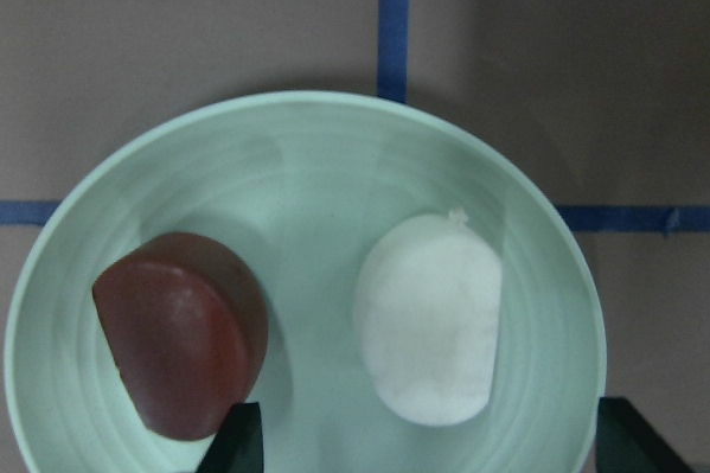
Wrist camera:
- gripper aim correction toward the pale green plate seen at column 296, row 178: Left by 4.2 centimetres, then up by 6.8 centimetres.
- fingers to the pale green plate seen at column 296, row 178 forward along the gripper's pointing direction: 3.3 centimetres.
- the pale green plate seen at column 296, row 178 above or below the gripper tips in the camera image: Above.
